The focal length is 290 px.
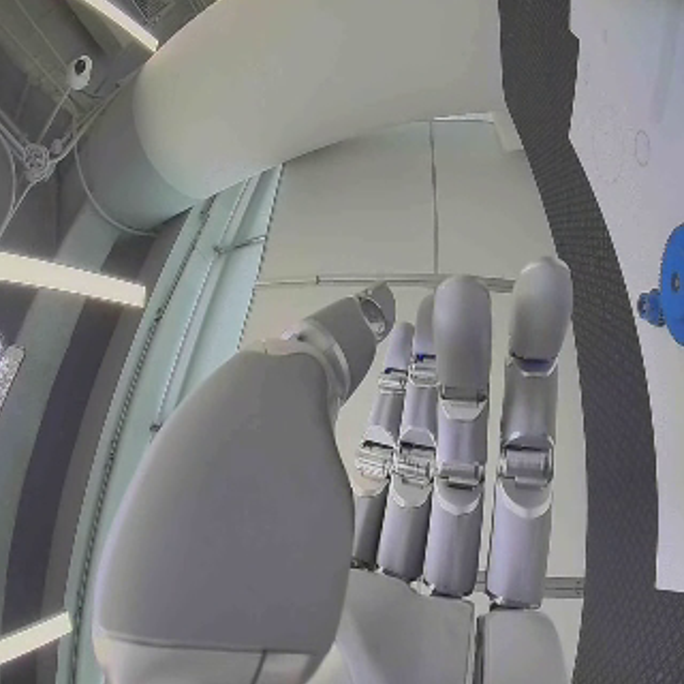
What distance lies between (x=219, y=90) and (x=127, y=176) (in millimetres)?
693

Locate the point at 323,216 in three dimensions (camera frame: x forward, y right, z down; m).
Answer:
(1.368, -0.082, -0.483)

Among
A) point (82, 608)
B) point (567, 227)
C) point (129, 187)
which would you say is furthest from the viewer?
point (129, 187)

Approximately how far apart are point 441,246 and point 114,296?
139.4cm

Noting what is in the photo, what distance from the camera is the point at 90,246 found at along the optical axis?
1.27 metres

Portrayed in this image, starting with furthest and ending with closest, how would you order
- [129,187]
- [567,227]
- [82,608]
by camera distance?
[129,187], [82,608], [567,227]

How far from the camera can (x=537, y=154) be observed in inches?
14.15

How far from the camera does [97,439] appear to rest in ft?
3.15

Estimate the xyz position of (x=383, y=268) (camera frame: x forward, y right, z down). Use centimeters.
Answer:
(115.1, 16.5, -23.6)

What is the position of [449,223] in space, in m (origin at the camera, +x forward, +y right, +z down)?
(1.142, 0.442, -0.399)

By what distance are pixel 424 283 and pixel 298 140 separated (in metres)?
0.69

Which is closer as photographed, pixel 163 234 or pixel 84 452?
pixel 84 452

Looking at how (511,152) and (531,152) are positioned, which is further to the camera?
(511,152)

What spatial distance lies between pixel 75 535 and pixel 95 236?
1.29m

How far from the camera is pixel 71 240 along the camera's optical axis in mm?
1140

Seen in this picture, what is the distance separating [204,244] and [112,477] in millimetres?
1409

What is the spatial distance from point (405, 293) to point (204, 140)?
39.45 inches

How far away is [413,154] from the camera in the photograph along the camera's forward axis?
136.4cm

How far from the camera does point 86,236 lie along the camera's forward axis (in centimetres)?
123.5

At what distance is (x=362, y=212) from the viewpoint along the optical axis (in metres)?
1.30

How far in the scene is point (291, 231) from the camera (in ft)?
4.58

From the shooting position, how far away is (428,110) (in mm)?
984
